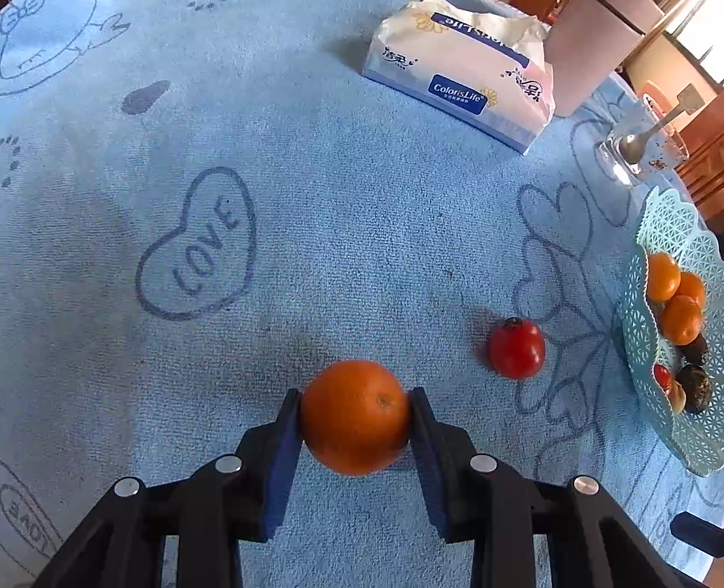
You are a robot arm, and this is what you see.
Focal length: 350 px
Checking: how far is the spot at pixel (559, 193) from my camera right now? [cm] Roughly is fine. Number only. 21
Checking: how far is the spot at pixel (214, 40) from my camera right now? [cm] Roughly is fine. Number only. 20
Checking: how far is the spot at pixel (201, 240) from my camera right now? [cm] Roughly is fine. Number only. 15
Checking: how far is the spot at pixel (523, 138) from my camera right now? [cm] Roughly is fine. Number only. 20
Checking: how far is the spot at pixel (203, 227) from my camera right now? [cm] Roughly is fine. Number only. 16
